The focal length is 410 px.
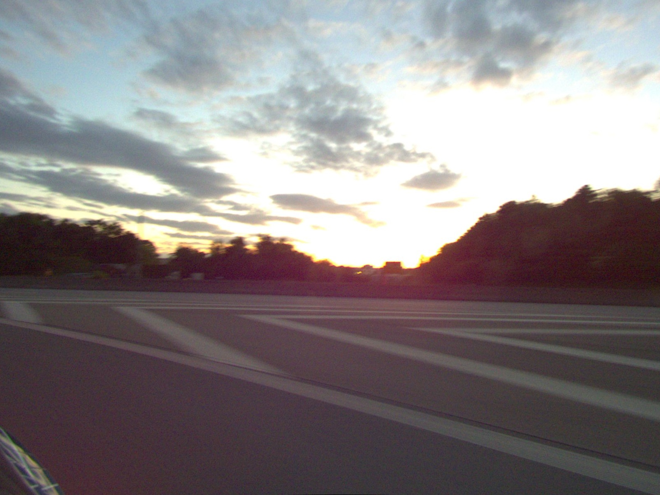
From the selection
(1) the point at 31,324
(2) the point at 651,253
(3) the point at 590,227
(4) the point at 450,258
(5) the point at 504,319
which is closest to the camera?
(1) the point at 31,324

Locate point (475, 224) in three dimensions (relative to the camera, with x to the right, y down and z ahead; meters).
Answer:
(26.56, -4.10, 74.09)

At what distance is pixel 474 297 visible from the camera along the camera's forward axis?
23.9 m

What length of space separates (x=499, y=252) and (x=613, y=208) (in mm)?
18118

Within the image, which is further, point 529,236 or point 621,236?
point 529,236

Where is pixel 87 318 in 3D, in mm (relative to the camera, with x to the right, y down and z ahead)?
(-5508, 1557, 9527)

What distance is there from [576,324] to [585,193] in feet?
216

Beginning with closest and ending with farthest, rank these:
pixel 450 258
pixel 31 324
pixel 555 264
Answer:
1. pixel 31 324
2. pixel 555 264
3. pixel 450 258

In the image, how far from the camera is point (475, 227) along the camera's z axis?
72788 mm

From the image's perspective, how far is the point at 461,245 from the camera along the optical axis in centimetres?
7309

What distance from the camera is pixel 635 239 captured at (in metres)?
47.3

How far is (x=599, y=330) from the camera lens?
795cm

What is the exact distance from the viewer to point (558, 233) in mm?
52397

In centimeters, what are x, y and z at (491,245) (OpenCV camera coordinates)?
(2653, -28, 6666)

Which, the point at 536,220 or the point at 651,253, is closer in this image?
the point at 651,253

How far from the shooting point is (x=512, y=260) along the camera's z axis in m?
57.0

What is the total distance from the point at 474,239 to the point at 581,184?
18204mm

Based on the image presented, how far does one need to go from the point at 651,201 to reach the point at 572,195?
18.0 m

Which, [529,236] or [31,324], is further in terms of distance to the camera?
[529,236]

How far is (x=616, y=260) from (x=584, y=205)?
15.5 meters

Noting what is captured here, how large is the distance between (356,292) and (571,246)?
38.5 meters

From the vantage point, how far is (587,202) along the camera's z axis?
6029cm

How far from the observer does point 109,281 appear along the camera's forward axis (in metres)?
30.8
